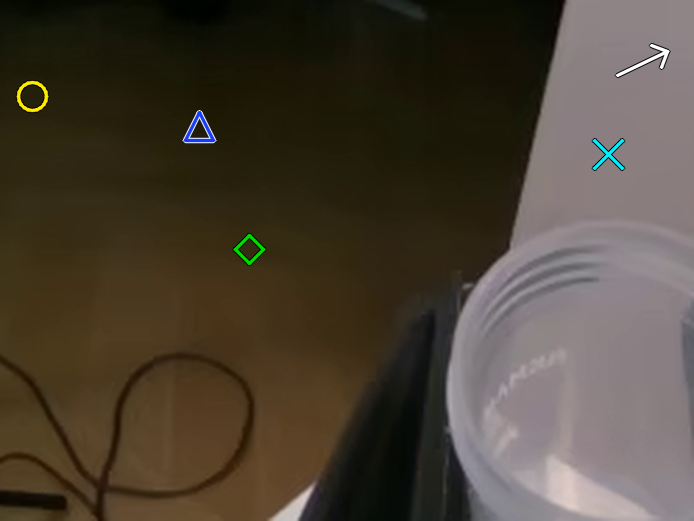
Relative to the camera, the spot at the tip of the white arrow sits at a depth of 97 cm.
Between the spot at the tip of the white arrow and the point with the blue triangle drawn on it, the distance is 164 cm.
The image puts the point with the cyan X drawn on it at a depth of 106 cm.
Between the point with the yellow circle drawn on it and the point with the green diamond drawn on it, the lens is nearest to the point with the green diamond drawn on it.
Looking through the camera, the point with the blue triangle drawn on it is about 245 cm away.
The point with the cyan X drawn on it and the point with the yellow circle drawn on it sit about 183 cm from each other.
